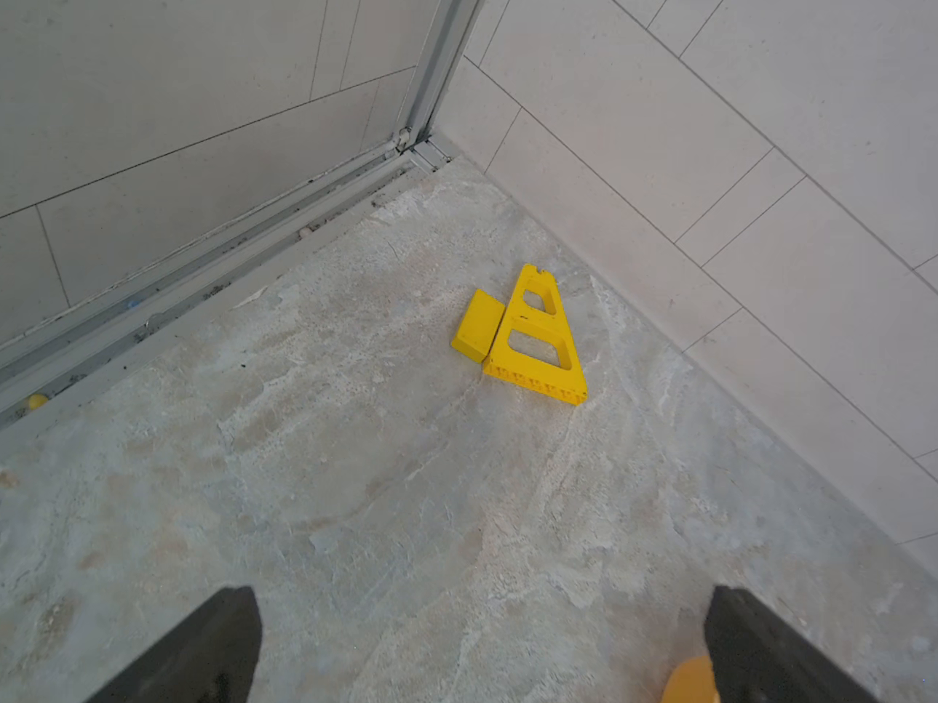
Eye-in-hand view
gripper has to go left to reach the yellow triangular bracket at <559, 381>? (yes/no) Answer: No.
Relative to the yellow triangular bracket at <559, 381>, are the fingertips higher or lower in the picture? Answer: Lower.
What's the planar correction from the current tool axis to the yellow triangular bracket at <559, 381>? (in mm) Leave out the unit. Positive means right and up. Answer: 63, -134
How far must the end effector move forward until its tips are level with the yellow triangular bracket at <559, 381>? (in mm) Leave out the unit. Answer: 284
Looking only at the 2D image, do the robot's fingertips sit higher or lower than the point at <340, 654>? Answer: Higher.
